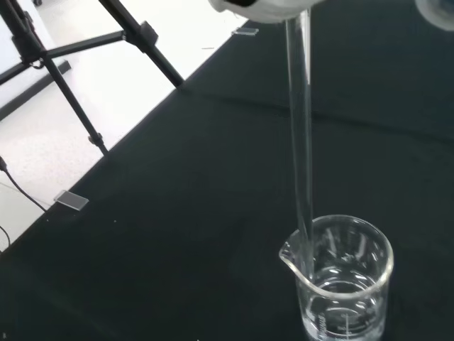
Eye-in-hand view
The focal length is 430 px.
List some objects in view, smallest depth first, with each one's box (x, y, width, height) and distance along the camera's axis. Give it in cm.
- clear glass beaker: [279, 215, 115, 126], 26.5 cm
- black tripod: [0, 0, 184, 155], 67.6 cm

